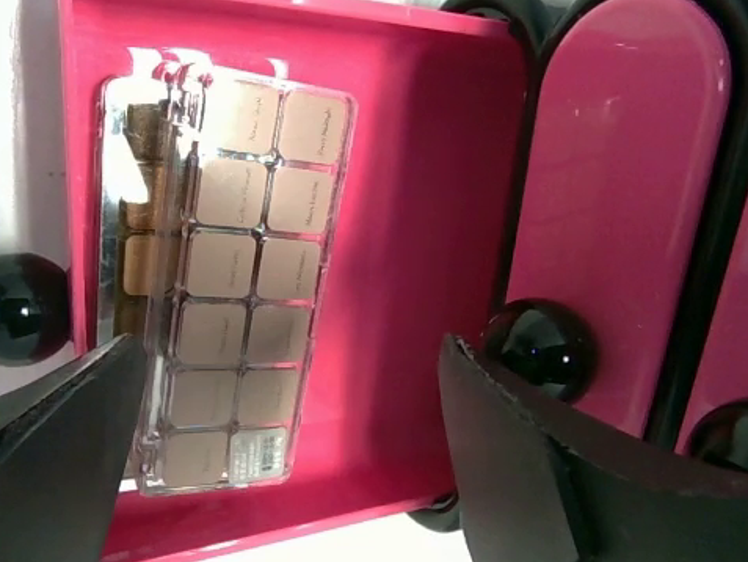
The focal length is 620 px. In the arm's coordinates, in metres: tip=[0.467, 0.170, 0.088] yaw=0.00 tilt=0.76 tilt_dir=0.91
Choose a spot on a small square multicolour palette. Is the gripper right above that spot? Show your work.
Small square multicolour palette: at (223, 159)
Where the gripper would land: (235, 308)
Gap right in the picture: about -0.001 m
Gap up in the picture: about 0.042 m
Picture right, in the arm's axes = (cos(yaw), sin(yaw)) = (cos(0.00), sin(0.00)) = (1.000, 0.000)
Picture up, in the arm's axes = (-sin(yaw), cos(yaw)) = (0.000, 1.000)
Move = gap right * picture right + gap up * picture up = -0.001 * (1.000, 0.000) + 0.042 * (0.000, 1.000) = (-0.001, 0.042) m
New position = tip + move = (0.467, 0.170) + (-0.001, 0.042) = (0.466, 0.212) m
Distance to move = sqrt((-0.001)^2 + 0.042^2) = 0.042 m
Lined up (within 0.02 m)? 0.042 >= 0.02, so no
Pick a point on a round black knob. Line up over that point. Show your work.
Round black knob: at (10, 303)
Where the gripper would land: (235, 308)
Gap right in the picture: about -0.057 m
Gap up in the picture: about 0.010 m
Picture right, in the arm's axes = (cos(yaw), sin(yaw)) = (cos(0.00), sin(0.00)) = (1.000, 0.000)
Picture up, in the arm's axes = (-sin(yaw), cos(yaw)) = (0.000, 1.000)
Move = gap right * picture right + gap up * picture up = -0.057 * (1.000, 0.000) + 0.010 * (0.000, 1.000) = (-0.057, 0.010) m
New position = tip + move = (0.467, 0.170) + (-0.057, 0.010) = (0.410, 0.180) m
Distance to move = sqrt((-0.057)^2 + 0.010^2) = 0.058 m
Lined up already (within 0.02 m)? 0.058 >= 0.02, so no
